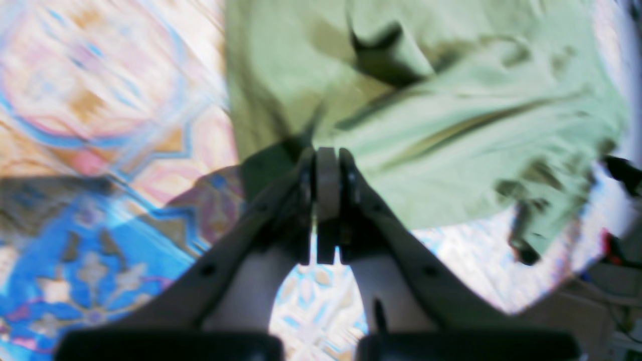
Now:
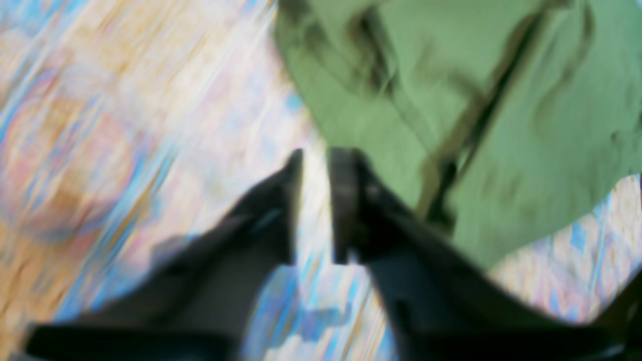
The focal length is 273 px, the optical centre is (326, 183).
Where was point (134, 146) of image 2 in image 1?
[162, 93]
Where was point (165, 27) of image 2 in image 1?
out of view
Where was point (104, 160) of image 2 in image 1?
[123, 99]
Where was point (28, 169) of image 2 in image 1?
[21, 84]
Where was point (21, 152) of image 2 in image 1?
[15, 59]
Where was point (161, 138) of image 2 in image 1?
[194, 92]
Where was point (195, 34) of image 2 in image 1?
out of view
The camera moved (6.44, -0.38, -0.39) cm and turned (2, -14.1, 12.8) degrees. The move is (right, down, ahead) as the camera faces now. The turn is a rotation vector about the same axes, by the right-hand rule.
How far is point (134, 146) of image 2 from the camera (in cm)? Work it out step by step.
In image 1: (162, 93)
Lens distortion: small
Corrected for the turn = (162, 93) rotated by (-2, 14.1, -12.8) degrees = (231, 140)
Disparity in x = 231 - 134 = 97 px
Pixels from centre = 231 - 326 = -95 px
Depth = (focal length * move right - pixels from centre * move ahead) / disparity = (273 * 6.44 - (-95) * (-0.39)) / 97 = (1758.12 - 37.05) / 97 = 1721.07 / 97 = 17.7 cm
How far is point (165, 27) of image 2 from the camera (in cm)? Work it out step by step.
In image 1: out of view, so can't triangulate
Depth by eye: about 18.6 cm
